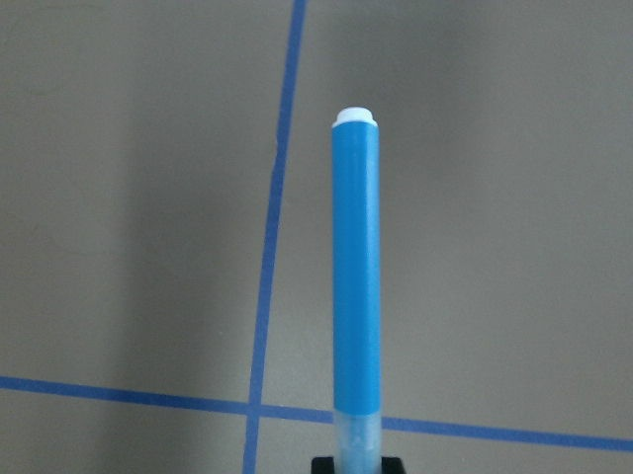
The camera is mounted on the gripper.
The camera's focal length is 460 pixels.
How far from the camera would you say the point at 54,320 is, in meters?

approximately 0.373m

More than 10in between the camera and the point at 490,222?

yes

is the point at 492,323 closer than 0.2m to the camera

no

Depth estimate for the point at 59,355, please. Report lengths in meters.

approximately 0.374m

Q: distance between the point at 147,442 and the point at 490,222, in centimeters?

approximately 32.8cm

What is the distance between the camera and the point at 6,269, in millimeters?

approximately 373mm

